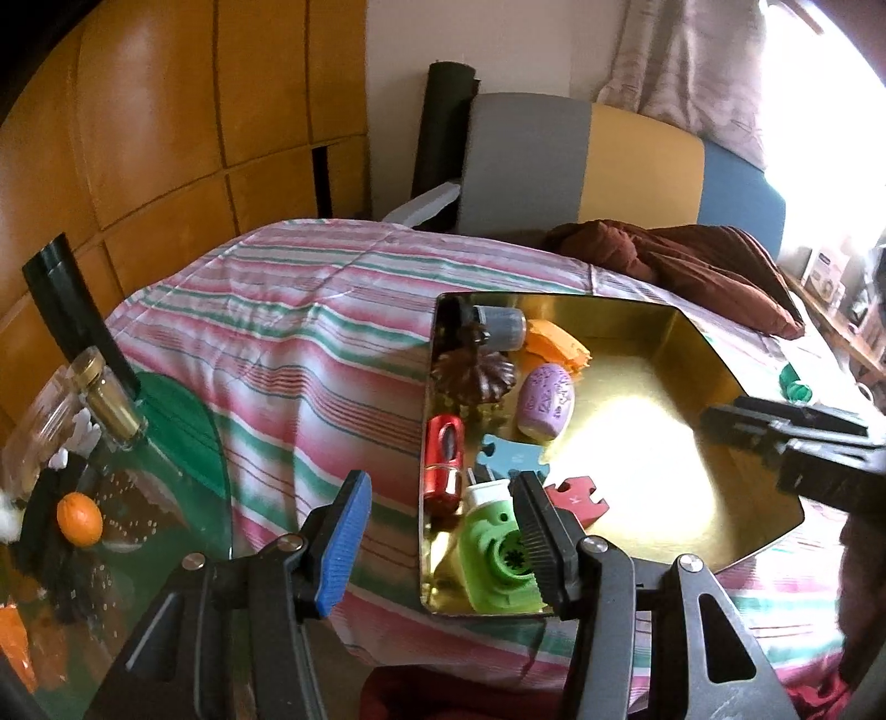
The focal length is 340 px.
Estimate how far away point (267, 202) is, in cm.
81.2
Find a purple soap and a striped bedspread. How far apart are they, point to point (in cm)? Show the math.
Purple soap: at (546, 401), depth ≈ 23.8 cm
Striped bedspread: at (299, 328), depth ≈ 34.2 cm
Gap across the image ≈ 24.0 cm
Depth gap = 34.2 − 23.8 = 10.4 cm
Distance = √(gap across the image² + depth gap²) = √(24.0² + 10.4²) = 26.2 cm
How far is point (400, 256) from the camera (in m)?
0.489
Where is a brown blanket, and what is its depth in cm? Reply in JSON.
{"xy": [718, 268], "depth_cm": 43.5}
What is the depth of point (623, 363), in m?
0.317
